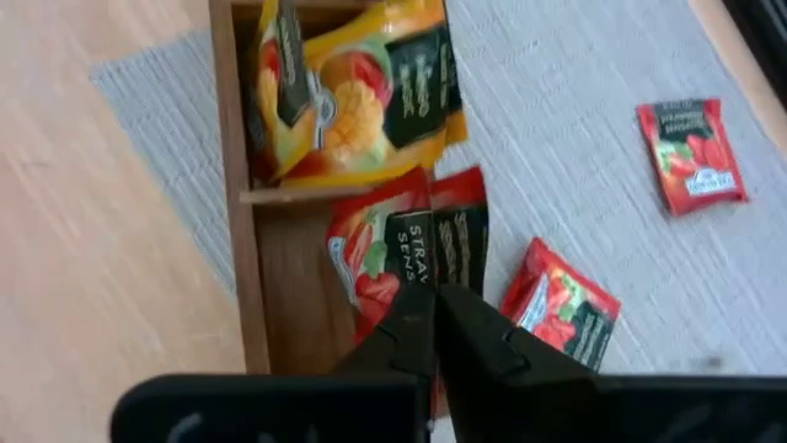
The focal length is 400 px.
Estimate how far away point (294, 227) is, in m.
0.179
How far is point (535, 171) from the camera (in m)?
0.226
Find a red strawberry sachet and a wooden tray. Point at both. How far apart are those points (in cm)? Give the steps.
Red strawberry sachet: at (681, 124), depth ~ 26.0 cm
Wooden tray: at (296, 314), depth ~ 17.5 cm
Offset in the image plane ~ 25.4 cm
Depth offset = 26.0 - 17.5 = 8.5 cm
Total distance = sqrt(offset in the image plane**2 + depth offset**2) = sqrt(25.4**2 + 8.5**2) = 26.8 cm
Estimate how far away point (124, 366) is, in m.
0.160
